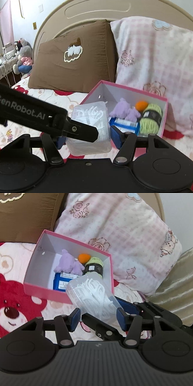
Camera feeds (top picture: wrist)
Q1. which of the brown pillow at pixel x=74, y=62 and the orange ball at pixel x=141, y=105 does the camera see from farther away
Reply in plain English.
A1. Depth comparison of the brown pillow at pixel x=74, y=62 and the orange ball at pixel x=141, y=105: the farther is the brown pillow.

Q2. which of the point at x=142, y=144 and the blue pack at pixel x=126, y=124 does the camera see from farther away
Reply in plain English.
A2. Depth comparison of the point at x=142, y=144 and the blue pack at pixel x=126, y=124: the farther is the blue pack at pixel x=126, y=124.

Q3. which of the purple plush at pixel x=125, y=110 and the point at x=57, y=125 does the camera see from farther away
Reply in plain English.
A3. Depth comparison of the purple plush at pixel x=125, y=110 and the point at x=57, y=125: the farther is the purple plush at pixel x=125, y=110.

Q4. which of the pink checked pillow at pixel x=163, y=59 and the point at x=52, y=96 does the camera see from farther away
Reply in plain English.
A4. Depth comparison of the pink checked pillow at pixel x=163, y=59 and the point at x=52, y=96: the farther is the point at x=52, y=96.

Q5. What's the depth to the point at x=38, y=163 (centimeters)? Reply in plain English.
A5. In this image, the depth of the point at x=38, y=163 is roughly 4.7 cm.

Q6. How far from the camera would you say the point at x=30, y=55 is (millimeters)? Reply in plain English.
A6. The distance between the lens and the point at x=30, y=55 is 1065 mm.

